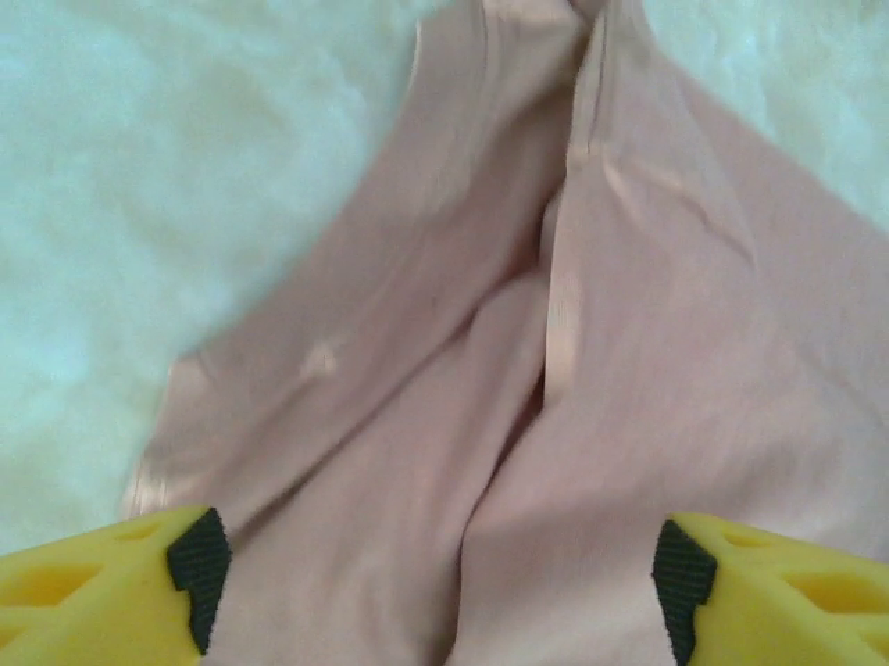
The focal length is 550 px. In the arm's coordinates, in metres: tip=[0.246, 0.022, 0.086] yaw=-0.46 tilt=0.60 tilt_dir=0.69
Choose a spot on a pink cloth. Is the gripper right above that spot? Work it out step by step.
Pink cloth: pixel (581, 318)
Spot straight below the gripper: (372, 469)
Offset right in the picture ≈ 0.061 m
Offset up in the picture ≈ 0.046 m
Picture right, in the arm's axes = (cos(yaw), sin(yaw)) = (cos(-0.46), sin(-0.46)) = (0.896, -0.444)
Picture up, in the arm's axes = (-sin(yaw), cos(yaw)) = (0.444, 0.896)
Move = offset right · picture right + offset up · picture up = 0.061 · (0.896, -0.444) + 0.046 · (0.444, 0.896) = (0.075, 0.014) m
Goal = tip + move = (0.246, 0.022) + (0.075, 0.014) = (0.321, 0.036) m
Length of the move = √(0.075² + 0.014²) = 0.076 m
Lined up (within 0.02 m)? 0.076 ≥ 0.02, so no
